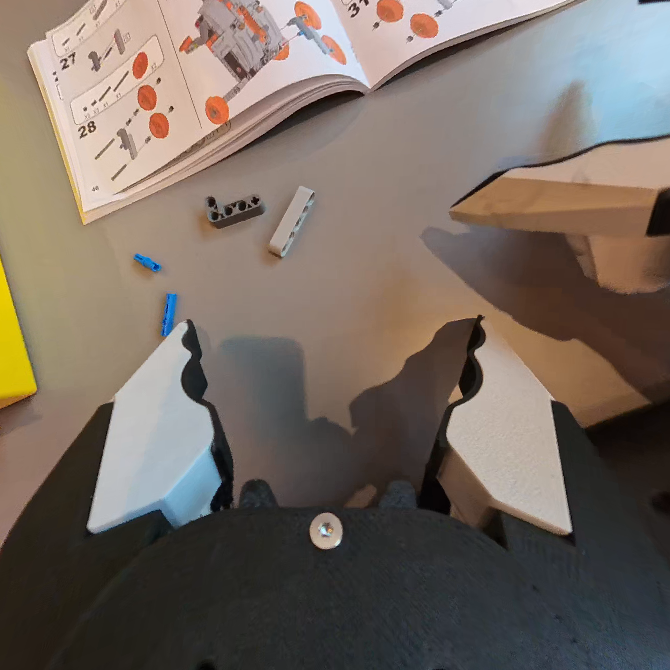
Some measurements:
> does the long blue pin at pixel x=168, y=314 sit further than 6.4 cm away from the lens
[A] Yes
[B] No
[A] Yes
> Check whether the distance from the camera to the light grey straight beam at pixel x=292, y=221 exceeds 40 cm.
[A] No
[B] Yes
[A] No
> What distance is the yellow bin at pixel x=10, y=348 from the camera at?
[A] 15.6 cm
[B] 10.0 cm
[A] 15.6 cm
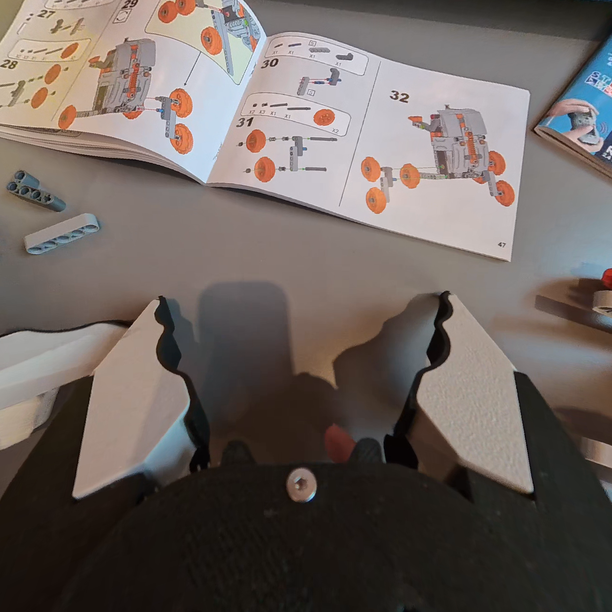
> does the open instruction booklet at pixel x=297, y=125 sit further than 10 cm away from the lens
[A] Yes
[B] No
[A] Yes
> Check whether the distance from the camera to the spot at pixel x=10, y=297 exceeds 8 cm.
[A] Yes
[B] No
[A] Yes
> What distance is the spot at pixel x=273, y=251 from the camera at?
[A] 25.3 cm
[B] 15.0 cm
[B] 15.0 cm
